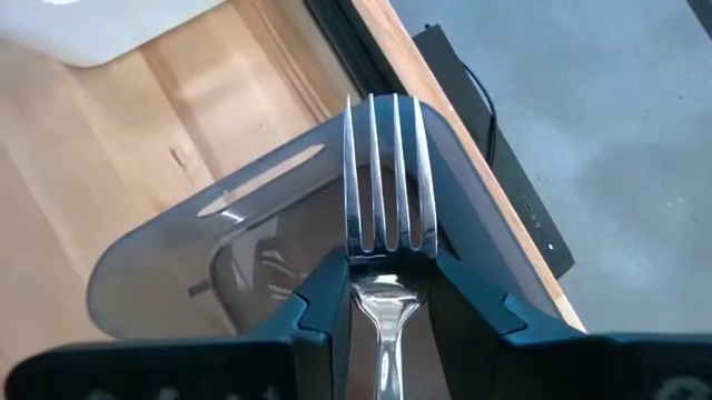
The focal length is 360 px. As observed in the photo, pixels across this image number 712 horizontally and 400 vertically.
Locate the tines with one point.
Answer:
[377,178]

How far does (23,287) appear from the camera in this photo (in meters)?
0.193

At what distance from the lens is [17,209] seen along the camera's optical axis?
0.638ft

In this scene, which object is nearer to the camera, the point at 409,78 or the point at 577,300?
the point at 409,78

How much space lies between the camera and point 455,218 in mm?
178

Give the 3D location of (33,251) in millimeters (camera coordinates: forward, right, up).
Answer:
(194, -179, -28)

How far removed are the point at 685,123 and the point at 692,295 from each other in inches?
21.03

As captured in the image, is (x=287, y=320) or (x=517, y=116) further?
(x=517, y=116)

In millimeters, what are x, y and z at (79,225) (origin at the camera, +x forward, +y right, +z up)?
(196, -156, -13)

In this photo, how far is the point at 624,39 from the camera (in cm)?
113.2

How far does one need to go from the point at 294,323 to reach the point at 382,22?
18.5 cm

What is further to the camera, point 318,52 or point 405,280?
point 318,52

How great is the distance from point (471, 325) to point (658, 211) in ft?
4.490

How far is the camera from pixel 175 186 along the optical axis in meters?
0.201

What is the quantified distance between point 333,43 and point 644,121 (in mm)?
1293

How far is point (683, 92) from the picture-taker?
3.725 ft

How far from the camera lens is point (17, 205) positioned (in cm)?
19.5

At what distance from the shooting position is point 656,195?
1.111 m
